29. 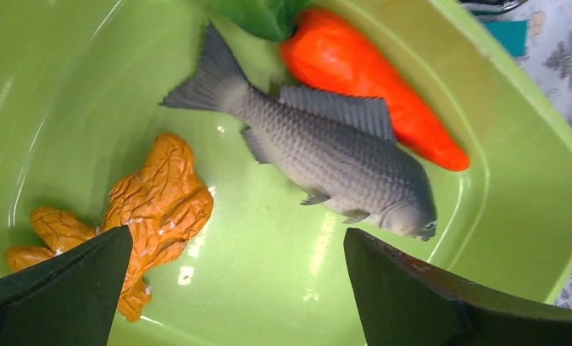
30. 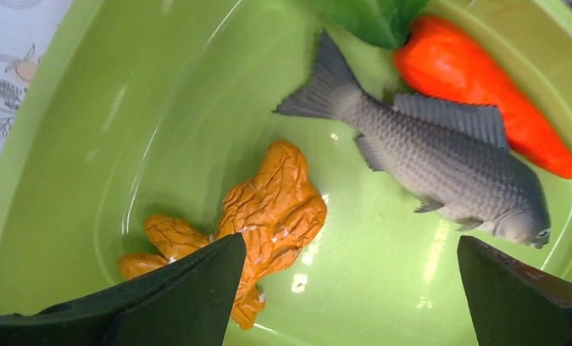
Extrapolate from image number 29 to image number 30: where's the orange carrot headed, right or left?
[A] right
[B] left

A

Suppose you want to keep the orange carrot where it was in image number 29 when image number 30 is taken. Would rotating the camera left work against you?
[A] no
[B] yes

B

